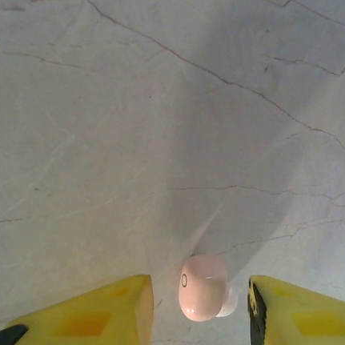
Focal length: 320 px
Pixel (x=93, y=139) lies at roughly 8.2 cm from the camera.
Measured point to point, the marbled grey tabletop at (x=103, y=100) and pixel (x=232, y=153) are 4.3 cm apart.
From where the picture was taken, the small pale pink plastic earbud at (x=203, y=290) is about 9.7 cm away.
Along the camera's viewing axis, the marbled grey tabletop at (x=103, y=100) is 8.0 cm out.
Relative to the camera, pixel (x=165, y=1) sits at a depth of 7.9 cm.
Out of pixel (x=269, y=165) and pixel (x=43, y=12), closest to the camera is pixel (x=43, y=12).
